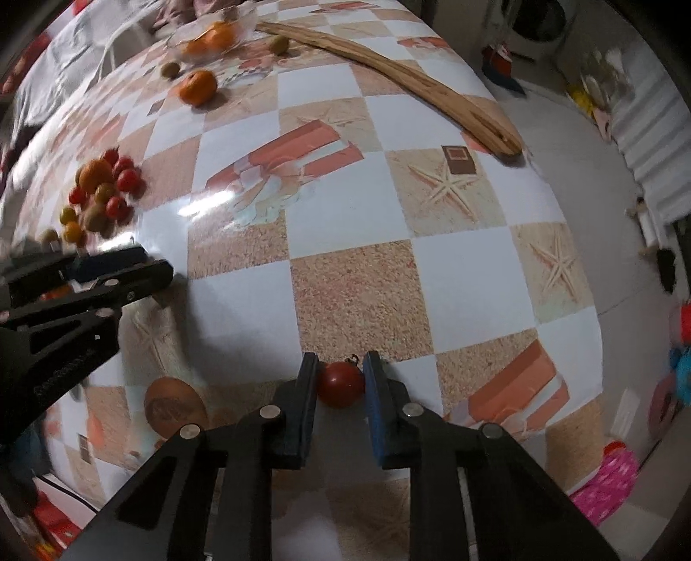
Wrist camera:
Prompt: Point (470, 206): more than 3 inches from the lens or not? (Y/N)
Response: Y

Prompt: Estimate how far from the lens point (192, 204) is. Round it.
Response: Maybe 6 inches.

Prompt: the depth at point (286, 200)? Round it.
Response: The camera is 6 inches from point (286, 200).

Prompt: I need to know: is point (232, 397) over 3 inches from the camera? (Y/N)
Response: Y

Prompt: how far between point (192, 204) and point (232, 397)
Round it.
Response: Close to 5 inches.

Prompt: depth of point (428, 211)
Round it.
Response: Depth: 6 inches.

